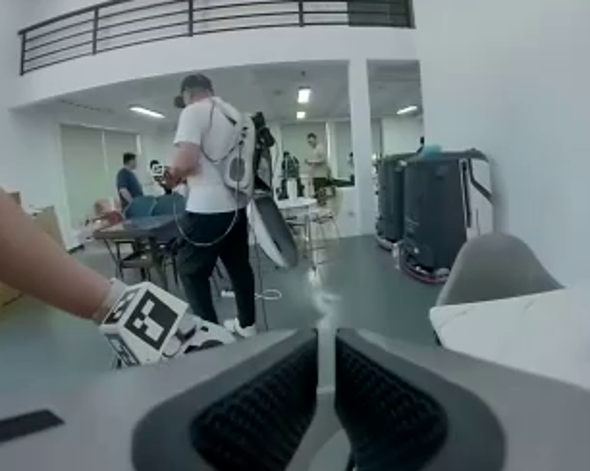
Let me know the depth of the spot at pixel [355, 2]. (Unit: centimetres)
319.7
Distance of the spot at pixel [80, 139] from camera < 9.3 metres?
Yes
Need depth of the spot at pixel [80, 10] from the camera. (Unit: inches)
116.6
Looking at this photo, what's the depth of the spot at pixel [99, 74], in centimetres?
324.1
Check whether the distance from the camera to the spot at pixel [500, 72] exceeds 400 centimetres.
No
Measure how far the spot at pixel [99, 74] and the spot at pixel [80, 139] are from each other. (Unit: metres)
1.783
